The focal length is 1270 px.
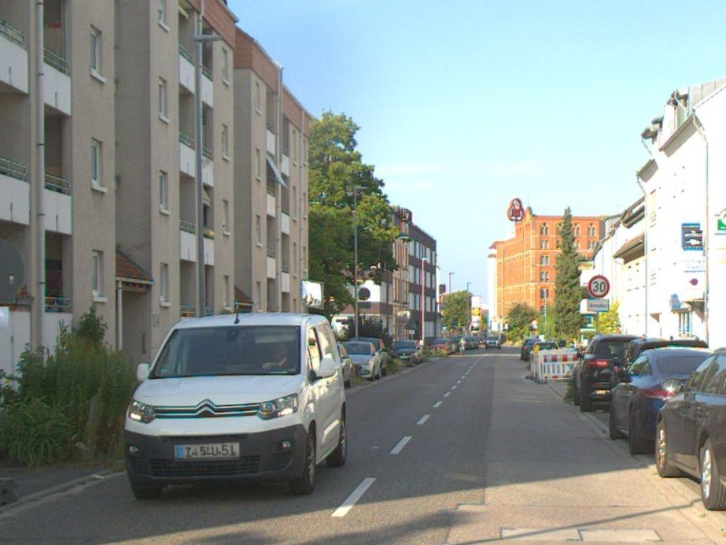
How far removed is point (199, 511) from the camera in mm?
11788

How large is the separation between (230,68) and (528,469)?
127 ft

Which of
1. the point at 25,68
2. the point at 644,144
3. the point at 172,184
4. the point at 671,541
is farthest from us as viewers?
the point at 644,144

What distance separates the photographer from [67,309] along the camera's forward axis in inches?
1273

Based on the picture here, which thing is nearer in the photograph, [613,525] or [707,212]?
[613,525]

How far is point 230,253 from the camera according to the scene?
50.7 meters

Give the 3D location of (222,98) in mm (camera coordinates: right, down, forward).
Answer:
(-5302, -6300, 50132)

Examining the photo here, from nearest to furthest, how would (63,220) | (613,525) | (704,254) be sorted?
(613,525)
(63,220)
(704,254)

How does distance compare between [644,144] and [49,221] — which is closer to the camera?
[49,221]

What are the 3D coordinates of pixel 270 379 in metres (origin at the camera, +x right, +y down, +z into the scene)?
(-0.93, 1.04, 13.12)

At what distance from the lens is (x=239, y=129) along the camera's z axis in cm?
5541

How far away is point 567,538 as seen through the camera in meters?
9.59

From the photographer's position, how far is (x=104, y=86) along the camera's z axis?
3515 cm

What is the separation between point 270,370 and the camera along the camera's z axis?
13192mm

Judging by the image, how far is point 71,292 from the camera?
32367 millimetres

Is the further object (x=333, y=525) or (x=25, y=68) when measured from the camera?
(x=25, y=68)

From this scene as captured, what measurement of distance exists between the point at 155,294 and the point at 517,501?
95.2 feet

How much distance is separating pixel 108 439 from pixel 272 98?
4535cm

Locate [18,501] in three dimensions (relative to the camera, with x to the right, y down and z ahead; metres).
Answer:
(-3.33, 2.14, 12.81)

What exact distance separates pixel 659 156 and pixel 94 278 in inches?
1238

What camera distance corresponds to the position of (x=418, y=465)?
14995mm

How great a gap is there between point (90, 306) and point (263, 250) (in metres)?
24.5

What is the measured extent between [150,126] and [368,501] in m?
29.0
